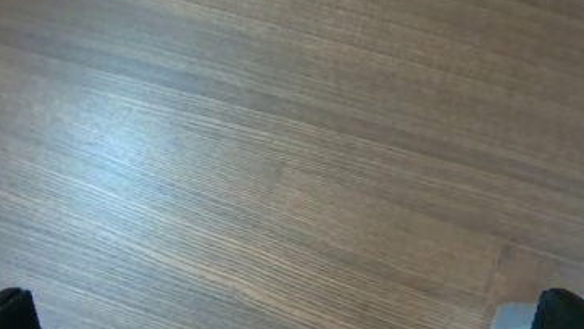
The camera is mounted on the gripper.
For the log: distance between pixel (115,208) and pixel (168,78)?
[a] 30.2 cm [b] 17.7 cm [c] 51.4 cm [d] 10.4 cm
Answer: [d] 10.4 cm
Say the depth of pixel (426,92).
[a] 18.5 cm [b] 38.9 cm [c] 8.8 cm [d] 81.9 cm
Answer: [b] 38.9 cm
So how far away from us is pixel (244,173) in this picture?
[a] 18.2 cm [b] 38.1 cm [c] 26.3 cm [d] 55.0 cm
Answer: [b] 38.1 cm
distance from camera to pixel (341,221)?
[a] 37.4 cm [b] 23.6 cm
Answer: [a] 37.4 cm
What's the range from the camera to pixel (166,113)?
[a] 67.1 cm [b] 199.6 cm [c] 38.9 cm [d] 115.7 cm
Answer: [c] 38.9 cm
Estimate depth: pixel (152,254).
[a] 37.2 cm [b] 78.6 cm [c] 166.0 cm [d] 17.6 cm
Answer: [a] 37.2 cm
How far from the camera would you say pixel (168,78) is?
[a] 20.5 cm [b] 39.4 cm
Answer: [b] 39.4 cm
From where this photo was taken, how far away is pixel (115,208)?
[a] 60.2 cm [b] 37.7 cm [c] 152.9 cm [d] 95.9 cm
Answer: [b] 37.7 cm
